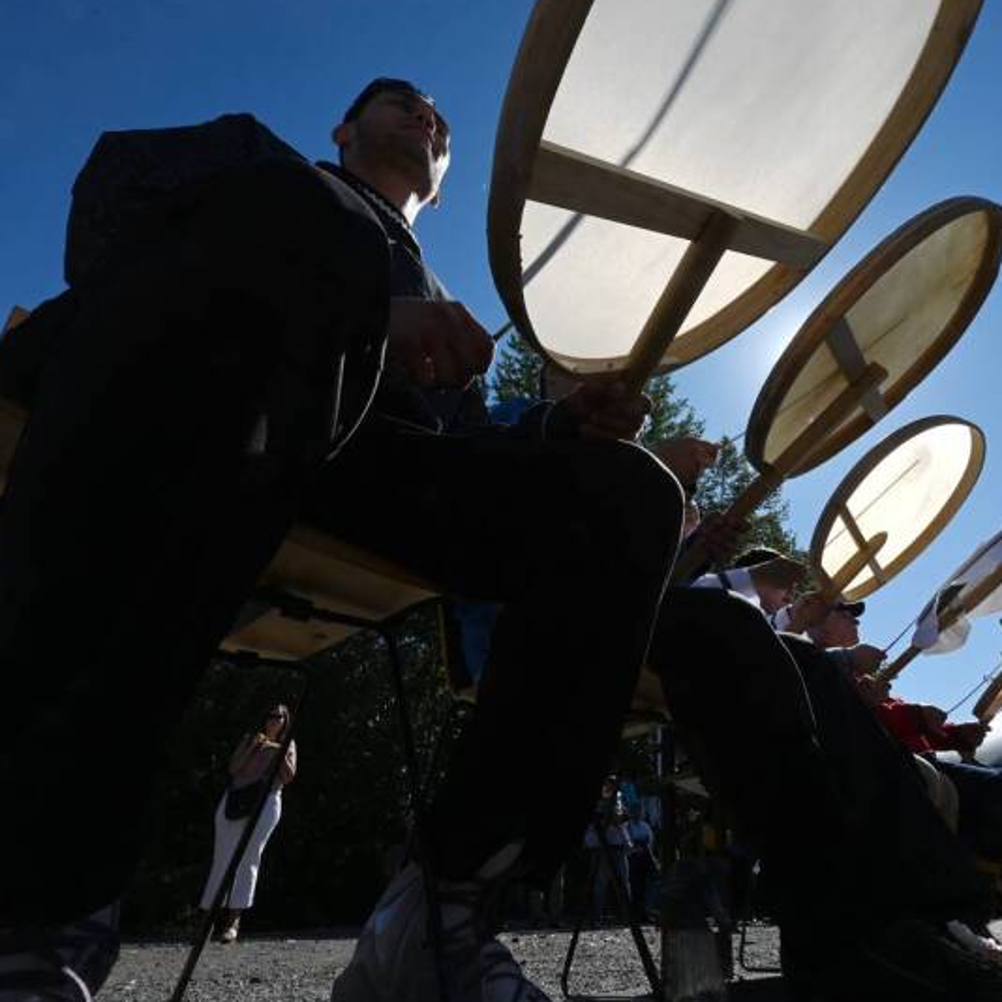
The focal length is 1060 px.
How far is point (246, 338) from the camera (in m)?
0.58
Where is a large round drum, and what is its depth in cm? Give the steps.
Location: (877, 334)
Endpoints: (757, 464), (997, 205)
Apparent size = √((997 − 757)² + (464 − 205)²) = 353 px
True size ≈ 48.6 cm
Depth = focal length × true size / apparent size = 1060 × 48.6 / 353 = 145.9 cm
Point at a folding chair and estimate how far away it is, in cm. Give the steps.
Location: (605, 852)
Endpoints: (571, 999), (646, 668)
Apparent size = √((646 − 571)² + (999 − 668)²) = 339 px
True size ≈ 43.5 cm
Depth = focal length × true size / apparent size = 1060 × 43.5 / 339 = 136.0 cm
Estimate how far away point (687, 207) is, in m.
0.94
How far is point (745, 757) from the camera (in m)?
0.97
